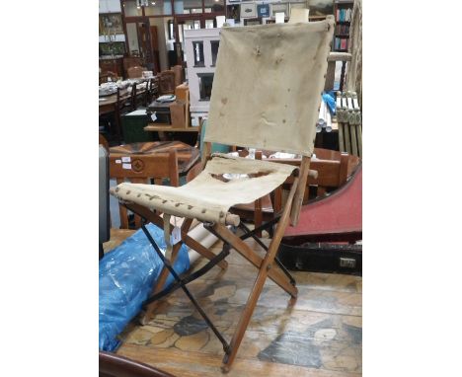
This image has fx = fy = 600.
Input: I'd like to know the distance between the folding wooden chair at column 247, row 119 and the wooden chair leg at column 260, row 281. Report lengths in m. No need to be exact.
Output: Roughly 0.5 metres.
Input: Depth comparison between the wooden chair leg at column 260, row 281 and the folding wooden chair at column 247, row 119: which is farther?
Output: The folding wooden chair.
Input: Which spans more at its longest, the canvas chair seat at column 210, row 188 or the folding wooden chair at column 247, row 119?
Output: The folding wooden chair.
